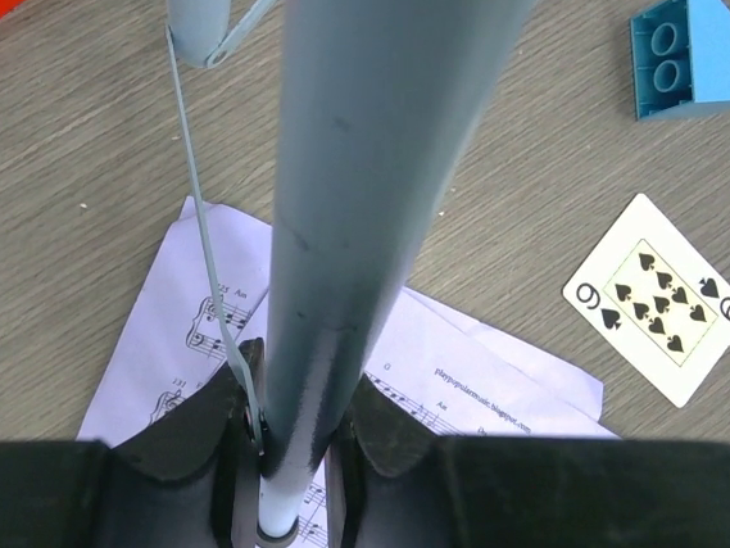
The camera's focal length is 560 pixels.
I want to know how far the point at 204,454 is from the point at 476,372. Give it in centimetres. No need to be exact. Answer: Approx. 19 centimetres
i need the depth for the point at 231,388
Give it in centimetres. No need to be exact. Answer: Approx. 10 centimetres
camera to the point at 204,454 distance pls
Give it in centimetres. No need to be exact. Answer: Approx. 7 centimetres
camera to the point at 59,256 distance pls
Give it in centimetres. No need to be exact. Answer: Approx. 20 centimetres
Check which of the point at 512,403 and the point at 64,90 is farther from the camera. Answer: The point at 512,403
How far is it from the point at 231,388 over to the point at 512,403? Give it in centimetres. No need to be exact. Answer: Approx. 18 centimetres
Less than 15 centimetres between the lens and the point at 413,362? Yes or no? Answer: No
